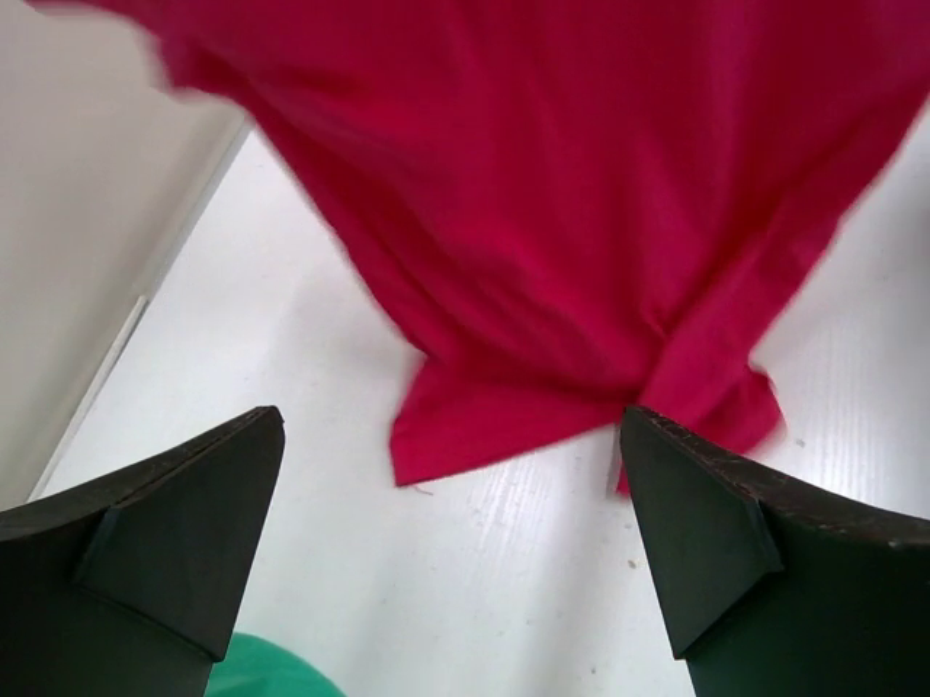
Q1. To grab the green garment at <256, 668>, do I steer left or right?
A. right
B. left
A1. B

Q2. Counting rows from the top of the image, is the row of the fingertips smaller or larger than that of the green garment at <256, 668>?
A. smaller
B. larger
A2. A

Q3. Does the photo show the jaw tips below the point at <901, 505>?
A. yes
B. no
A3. B

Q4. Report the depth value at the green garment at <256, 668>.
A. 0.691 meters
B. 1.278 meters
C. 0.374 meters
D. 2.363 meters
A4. C

